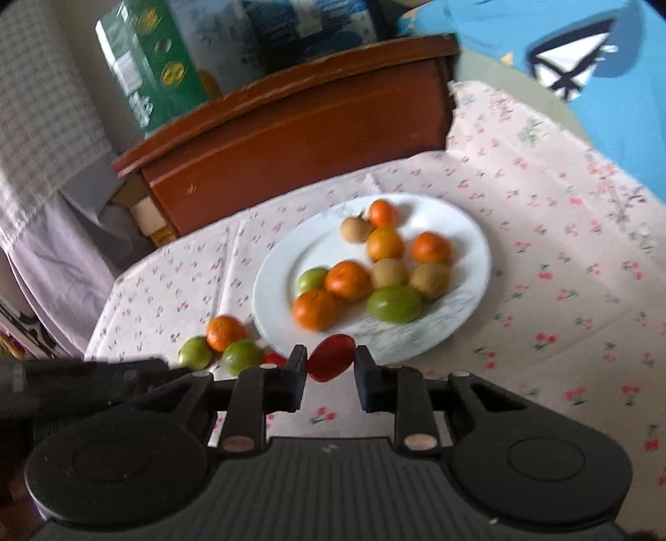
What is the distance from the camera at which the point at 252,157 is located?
375mm

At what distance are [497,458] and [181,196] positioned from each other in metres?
0.455

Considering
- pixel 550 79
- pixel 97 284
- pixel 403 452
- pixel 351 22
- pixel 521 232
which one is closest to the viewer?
pixel 403 452

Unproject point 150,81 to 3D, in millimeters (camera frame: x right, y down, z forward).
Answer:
(-219, -244, 277)

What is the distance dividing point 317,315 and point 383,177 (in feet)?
0.761

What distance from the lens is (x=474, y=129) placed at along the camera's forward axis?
0.309 metres

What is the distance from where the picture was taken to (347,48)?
0.440 metres

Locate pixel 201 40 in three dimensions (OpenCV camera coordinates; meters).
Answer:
(-0.164, -0.307, 0.285)

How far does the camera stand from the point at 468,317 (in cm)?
18.7

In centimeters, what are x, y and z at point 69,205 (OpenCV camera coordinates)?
(-50.8, -14.6, 43.6)

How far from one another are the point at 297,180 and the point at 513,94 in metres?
0.290

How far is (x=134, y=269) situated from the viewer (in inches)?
17.15

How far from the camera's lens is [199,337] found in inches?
9.59

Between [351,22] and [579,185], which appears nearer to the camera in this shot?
[579,185]

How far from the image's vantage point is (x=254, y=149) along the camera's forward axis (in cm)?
36.7

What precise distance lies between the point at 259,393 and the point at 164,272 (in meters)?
0.383

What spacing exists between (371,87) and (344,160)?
107 millimetres

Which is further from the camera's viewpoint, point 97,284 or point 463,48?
point 97,284

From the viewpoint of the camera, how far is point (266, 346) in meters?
0.241

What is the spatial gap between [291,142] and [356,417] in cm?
32.8

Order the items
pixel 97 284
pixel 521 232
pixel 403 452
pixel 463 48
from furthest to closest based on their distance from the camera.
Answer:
pixel 97 284 → pixel 463 48 → pixel 521 232 → pixel 403 452

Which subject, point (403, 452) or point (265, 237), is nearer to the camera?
point (403, 452)

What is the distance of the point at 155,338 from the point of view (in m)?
0.297
